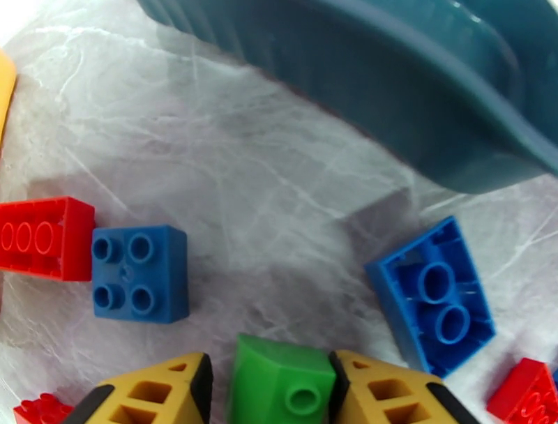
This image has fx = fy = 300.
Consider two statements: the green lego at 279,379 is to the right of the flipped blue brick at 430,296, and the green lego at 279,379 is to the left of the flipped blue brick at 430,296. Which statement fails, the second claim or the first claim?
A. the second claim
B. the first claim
B. the first claim
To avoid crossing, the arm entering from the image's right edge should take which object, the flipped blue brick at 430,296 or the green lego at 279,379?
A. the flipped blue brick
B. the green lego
A. the flipped blue brick
